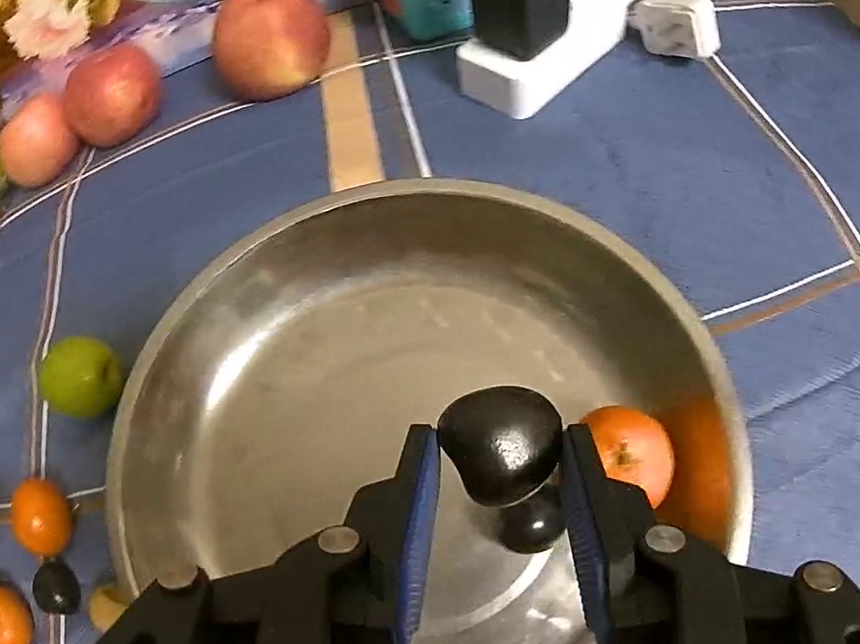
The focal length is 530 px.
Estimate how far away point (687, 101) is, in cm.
27.3
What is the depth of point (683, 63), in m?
0.292
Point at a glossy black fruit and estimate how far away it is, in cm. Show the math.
Location: (503, 437)
Edge pixels: (477, 390), (534, 490)
Span in the image = √((534 − 477)² + (490 − 390)²) = 115 px
Physical span ≈ 2.6 cm
Depth = focal length × physical span / span in the image = 530 × 2.6 / 115 = 12.0 cm
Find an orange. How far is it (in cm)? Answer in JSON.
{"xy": [632, 442], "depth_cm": 15.9}
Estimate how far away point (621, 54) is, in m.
0.298
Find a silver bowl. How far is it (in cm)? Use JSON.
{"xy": [277, 391], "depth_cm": 20.4}
